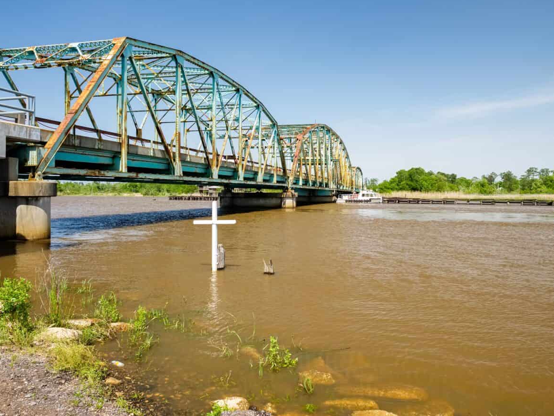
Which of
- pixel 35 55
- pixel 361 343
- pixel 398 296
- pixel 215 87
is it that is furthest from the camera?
pixel 215 87

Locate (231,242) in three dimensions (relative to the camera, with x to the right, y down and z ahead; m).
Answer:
(-2.47, 1.86, 21.43)

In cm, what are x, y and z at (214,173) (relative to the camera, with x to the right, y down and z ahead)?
(-585, -320, 3635)

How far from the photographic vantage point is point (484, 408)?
511 cm

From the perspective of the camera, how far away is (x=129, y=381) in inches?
210

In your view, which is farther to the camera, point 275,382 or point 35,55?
point 35,55

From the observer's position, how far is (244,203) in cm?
6571

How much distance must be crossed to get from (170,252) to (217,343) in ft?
36.3

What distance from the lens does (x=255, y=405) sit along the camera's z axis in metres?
4.92

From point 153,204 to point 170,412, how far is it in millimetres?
76873

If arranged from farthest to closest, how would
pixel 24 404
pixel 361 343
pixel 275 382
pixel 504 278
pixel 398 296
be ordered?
pixel 504 278, pixel 398 296, pixel 361 343, pixel 275 382, pixel 24 404

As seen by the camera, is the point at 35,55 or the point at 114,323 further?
the point at 35,55

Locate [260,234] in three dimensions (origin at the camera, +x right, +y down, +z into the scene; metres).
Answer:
(-1.09, 1.74, 25.81)

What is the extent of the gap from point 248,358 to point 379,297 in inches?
200

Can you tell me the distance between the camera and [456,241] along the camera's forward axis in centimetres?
2254

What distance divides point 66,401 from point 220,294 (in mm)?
5810

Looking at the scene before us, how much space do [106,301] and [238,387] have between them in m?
4.53

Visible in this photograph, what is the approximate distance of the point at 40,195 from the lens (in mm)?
16855

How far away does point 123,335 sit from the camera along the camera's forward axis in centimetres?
710

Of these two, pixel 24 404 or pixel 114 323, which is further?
pixel 114 323

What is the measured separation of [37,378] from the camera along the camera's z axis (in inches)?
196

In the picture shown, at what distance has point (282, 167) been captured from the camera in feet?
214

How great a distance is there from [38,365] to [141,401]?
5.54 ft
